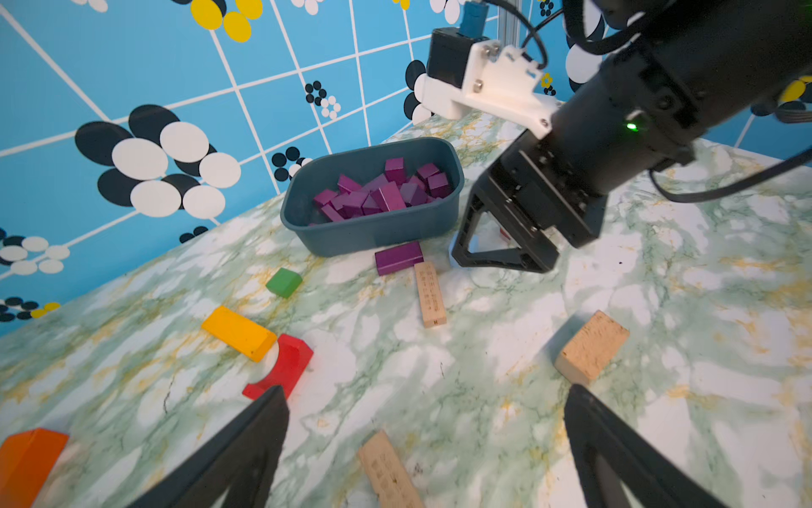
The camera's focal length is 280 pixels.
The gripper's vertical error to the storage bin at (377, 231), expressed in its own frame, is 7cm down.
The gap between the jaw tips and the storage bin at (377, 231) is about 28cm.
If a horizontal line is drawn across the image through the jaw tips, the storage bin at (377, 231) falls above it.
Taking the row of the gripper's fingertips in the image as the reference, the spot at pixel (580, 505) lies below it.
